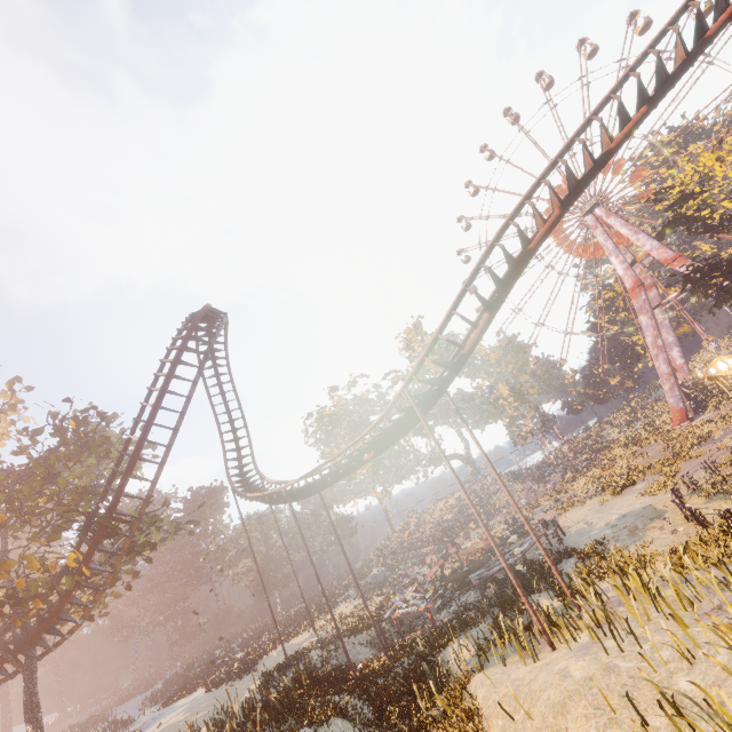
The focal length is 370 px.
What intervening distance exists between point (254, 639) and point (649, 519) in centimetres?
4640

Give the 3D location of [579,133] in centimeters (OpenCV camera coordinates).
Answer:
(753, -822, 1292)

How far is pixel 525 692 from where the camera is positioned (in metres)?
9.55

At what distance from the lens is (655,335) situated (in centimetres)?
4200

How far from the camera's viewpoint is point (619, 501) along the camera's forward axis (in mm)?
23969

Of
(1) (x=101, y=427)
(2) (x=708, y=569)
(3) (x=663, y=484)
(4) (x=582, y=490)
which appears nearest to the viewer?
(2) (x=708, y=569)

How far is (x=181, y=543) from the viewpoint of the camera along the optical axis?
6706 cm

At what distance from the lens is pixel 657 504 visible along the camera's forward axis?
64.3ft

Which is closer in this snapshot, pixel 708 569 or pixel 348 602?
pixel 708 569

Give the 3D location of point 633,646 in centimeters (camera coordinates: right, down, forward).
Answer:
(630, 663, 864)

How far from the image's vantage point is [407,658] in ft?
55.8

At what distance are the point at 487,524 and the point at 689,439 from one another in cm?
2154

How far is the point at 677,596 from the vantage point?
9.52m

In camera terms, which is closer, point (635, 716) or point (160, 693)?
point (635, 716)

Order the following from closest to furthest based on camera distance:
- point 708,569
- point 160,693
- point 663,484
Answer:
point 708,569 < point 663,484 < point 160,693

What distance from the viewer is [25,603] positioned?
15.7 metres

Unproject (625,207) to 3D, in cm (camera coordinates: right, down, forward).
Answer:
(3269, -1999, 4619)

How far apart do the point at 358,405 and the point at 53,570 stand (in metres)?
38.7

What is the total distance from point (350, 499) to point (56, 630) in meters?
62.2

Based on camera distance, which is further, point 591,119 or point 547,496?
point 547,496

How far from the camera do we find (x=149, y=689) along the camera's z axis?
171 ft

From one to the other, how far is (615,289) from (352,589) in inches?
2238

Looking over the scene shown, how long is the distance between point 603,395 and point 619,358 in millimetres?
11113
